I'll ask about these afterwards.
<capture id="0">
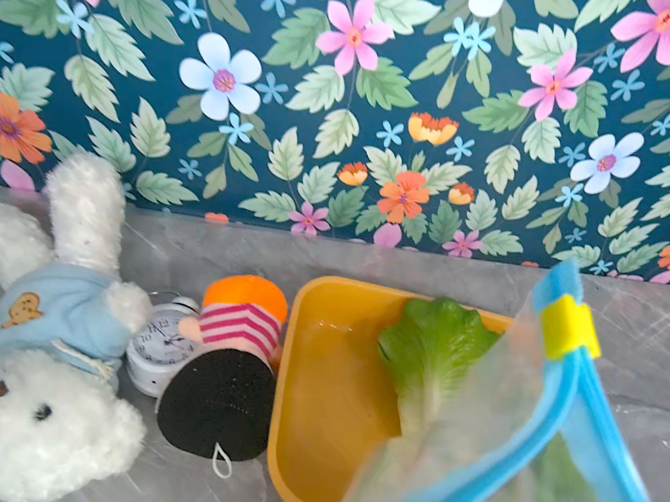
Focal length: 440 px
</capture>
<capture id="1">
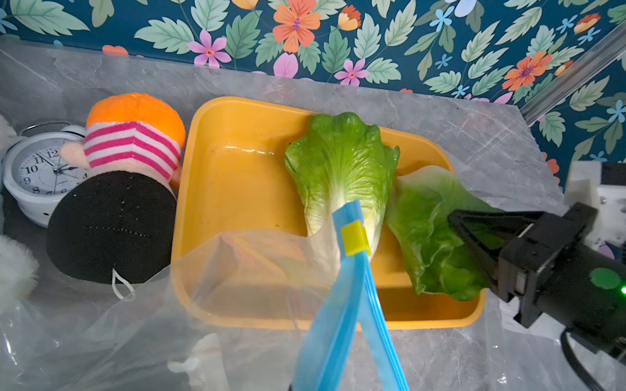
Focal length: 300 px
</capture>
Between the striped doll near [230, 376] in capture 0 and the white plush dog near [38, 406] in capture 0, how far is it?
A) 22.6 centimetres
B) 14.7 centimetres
B
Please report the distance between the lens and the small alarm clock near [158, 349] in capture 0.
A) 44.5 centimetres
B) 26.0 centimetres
A
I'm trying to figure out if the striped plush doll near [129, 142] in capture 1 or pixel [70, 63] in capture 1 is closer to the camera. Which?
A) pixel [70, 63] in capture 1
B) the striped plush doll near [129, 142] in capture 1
B
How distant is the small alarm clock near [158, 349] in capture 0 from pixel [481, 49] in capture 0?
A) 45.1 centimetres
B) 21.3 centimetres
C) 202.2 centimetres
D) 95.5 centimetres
A
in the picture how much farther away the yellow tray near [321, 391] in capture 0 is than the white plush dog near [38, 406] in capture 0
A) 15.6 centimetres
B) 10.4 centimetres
A
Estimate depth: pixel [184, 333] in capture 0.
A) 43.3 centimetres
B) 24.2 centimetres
A
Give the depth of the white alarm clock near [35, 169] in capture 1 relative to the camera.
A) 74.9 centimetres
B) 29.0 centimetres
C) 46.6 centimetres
B
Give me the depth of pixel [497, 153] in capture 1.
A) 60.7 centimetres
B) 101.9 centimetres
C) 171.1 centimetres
A
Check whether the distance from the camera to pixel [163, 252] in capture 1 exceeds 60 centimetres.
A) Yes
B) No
B
